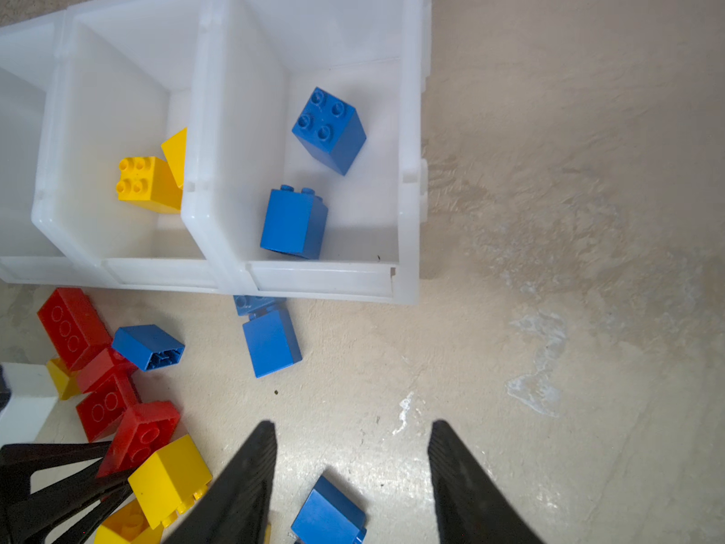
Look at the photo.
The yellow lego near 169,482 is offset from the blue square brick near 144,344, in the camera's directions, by 0.029 m right, 0.087 m down and 0.018 m back.
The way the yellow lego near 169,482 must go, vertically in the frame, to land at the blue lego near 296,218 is up.
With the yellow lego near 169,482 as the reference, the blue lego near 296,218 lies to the right in the picture.
